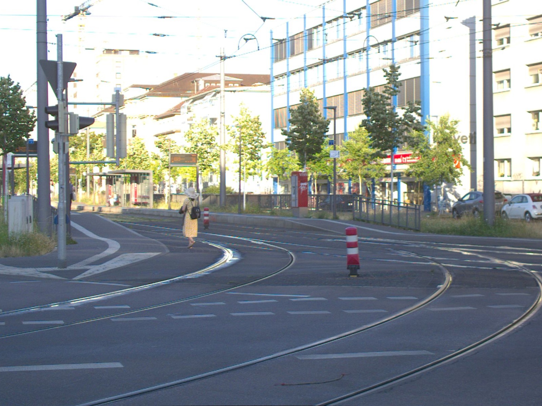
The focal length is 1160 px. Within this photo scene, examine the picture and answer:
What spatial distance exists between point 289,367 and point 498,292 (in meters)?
7.24

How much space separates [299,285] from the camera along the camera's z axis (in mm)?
17870

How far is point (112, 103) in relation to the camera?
35805 millimetres

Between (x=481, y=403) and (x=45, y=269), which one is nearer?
(x=481, y=403)

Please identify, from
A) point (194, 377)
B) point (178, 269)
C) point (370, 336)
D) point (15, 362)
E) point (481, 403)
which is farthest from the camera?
point (178, 269)

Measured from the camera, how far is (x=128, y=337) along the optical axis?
12048 mm

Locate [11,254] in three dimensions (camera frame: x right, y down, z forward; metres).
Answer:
(-5.93, 1.18, 26.42)

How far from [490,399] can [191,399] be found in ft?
7.13

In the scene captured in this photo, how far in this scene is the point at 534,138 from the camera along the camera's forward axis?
70.1 metres

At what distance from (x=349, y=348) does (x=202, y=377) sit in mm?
2041

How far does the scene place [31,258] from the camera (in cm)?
2520

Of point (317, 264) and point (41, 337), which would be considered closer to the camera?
point (41, 337)

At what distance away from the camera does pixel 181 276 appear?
779 inches

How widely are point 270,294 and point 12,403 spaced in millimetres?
8139

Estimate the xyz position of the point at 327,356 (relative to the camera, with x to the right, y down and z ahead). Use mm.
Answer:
(510, 1377, 10479)

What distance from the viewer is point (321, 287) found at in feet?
56.7

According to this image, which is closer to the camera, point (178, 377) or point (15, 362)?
point (178, 377)

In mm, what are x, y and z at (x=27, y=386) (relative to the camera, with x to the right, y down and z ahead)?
(-1913, 1436, 9091)

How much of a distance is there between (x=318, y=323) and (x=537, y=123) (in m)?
59.2

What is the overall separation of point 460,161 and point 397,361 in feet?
204

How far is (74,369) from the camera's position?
9.79m

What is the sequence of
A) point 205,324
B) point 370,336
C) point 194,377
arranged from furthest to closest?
point 205,324 > point 370,336 > point 194,377

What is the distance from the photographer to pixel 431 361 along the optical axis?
33.6 feet
